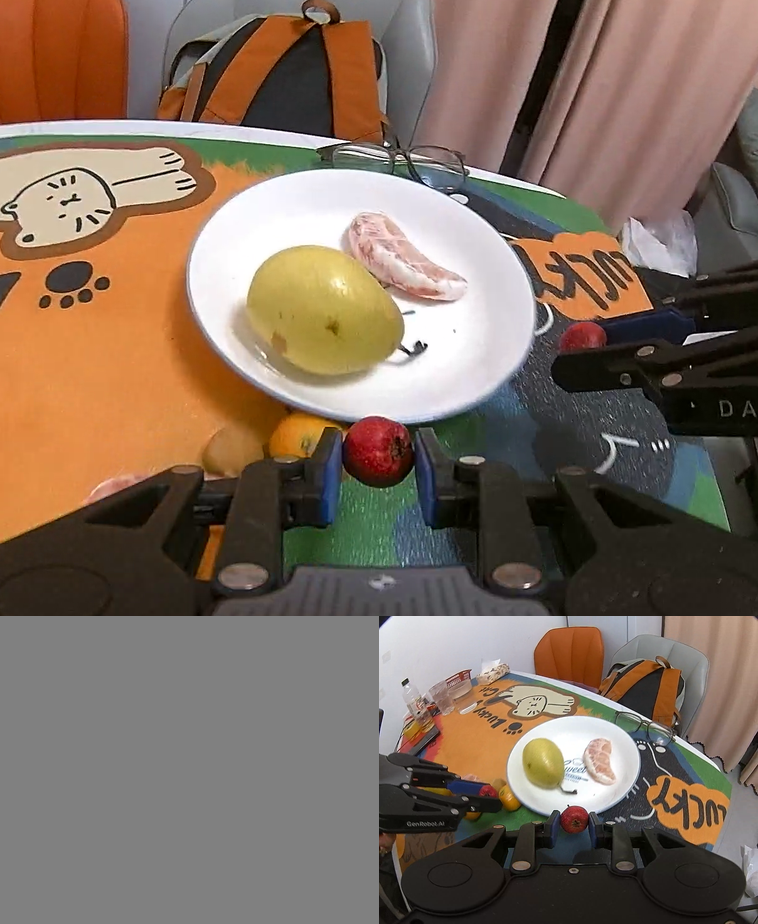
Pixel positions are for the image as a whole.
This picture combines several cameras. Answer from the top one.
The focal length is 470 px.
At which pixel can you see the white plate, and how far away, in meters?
(467, 374), 0.254 meters

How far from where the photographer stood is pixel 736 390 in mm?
100

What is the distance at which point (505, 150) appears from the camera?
1.60 m

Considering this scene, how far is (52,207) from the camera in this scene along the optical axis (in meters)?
0.32

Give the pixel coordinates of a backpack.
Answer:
[285, 73]

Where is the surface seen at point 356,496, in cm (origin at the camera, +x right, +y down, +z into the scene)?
(-1.1, 9.2, 21.4)

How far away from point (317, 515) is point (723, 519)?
29.6 centimetres

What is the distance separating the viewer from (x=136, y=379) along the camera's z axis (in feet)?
0.76

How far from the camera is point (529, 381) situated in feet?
0.93

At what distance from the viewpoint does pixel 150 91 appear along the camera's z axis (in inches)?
34.37

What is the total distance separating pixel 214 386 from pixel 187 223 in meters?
0.15

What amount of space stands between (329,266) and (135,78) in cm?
94.2

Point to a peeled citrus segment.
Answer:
(404, 264)

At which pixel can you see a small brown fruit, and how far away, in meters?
(229,451), 0.195 meters

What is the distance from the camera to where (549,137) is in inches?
58.22

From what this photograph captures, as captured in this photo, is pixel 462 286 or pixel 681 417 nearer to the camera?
pixel 681 417

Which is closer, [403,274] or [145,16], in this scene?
[403,274]

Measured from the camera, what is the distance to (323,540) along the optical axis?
0.20 metres

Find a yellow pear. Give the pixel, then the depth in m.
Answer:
[323, 308], 0.215 m

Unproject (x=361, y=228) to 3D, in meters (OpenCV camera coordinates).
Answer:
(-0.011, -0.053, 0.307)

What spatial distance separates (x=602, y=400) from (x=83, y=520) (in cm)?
30.0

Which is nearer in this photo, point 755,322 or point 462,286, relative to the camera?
point 755,322

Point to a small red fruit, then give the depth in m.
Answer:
[377,451], 0.143 m
